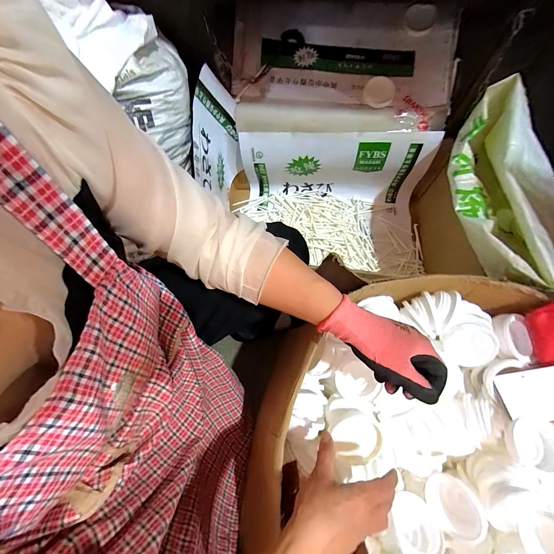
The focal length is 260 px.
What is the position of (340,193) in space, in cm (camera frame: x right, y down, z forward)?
(22.7, -29.9, 94.4)

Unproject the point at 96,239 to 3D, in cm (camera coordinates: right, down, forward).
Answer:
(-13.8, -2.9, 20.1)

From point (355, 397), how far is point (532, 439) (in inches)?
9.17

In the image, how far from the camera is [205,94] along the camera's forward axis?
627 millimetres

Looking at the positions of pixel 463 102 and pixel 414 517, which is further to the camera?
pixel 463 102

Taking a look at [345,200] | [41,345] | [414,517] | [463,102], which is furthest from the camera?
[345,200]

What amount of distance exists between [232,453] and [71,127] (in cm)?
56.5

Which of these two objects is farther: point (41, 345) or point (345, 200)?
point (345, 200)

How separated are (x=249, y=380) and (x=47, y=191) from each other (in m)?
0.703

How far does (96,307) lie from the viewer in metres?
0.210

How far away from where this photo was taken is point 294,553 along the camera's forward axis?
0.770ft

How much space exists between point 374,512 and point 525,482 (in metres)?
0.223

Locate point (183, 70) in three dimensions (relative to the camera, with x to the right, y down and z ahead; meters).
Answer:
(-0.192, -0.424, 0.541)

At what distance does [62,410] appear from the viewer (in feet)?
0.607

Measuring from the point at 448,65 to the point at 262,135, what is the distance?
53.2cm

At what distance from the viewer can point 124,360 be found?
253mm

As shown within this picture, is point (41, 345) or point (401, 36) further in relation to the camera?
point (401, 36)

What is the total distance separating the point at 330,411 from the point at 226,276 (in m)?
0.283

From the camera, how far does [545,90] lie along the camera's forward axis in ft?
2.073

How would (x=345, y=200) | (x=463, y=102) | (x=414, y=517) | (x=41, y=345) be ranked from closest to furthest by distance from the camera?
1. (x=41, y=345)
2. (x=414, y=517)
3. (x=463, y=102)
4. (x=345, y=200)

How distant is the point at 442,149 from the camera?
2.606 feet

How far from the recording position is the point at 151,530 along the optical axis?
0.297 meters

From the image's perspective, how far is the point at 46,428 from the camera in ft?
0.588
